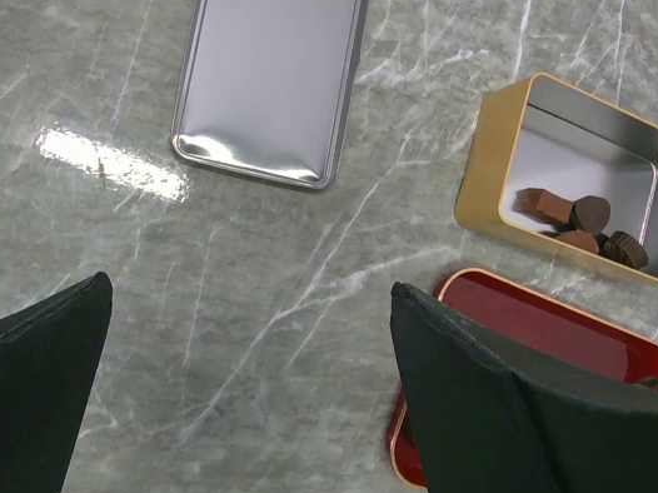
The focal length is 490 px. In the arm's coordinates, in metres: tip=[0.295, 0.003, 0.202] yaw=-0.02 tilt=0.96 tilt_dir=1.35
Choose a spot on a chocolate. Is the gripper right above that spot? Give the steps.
Chocolate: pixel (622, 248)
Going straight down, the gripper lands at: (184, 271)
Gap right in the image: about 0.354 m
Gap up in the image: about 0.019 m
Image right, in the arm's axes = (cos(yaw), sin(yaw)) = (cos(-0.02), sin(-0.02)) = (1.000, -0.020)
Image up, in the arm's axes = (-sin(yaw), cos(yaw)) = (0.020, 1.000)
Move = gap right * image right + gap up * image up = 0.354 * (1.000, -0.020) + 0.019 * (0.020, 1.000) = (0.354, 0.012) m
Target = tip + move = (0.295, 0.003) + (0.354, 0.012) = (0.649, 0.015) m
Distance to move = sqrt(0.354^2 + 0.012^2) = 0.354 m
Lined up (within 0.02 m)? 0.354 >= 0.02, so no
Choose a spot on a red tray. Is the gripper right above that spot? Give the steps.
Red tray: pixel (538, 322)
Going straight down, the gripper lands at: (184, 271)
Gap right in the image: about 0.290 m
Gap up in the image: about -0.042 m
Image right, in the arm's axes = (cos(yaw), sin(yaw)) = (cos(-0.02), sin(-0.02)) = (1.000, -0.020)
Image up, in the arm's axes = (-sin(yaw), cos(yaw)) = (0.020, 1.000)
Move = gap right * image right + gap up * image up = 0.290 * (1.000, -0.020) + (-0.042) * (0.020, 1.000) = (0.289, -0.048) m
Target = tip + move = (0.295, 0.003) + (0.289, -0.048) = (0.584, -0.045) m
Distance to move = sqrt(0.289^2 + (-0.048)^2) = 0.293 m
Lined up (within 0.02 m)? 0.293 >= 0.02, so no
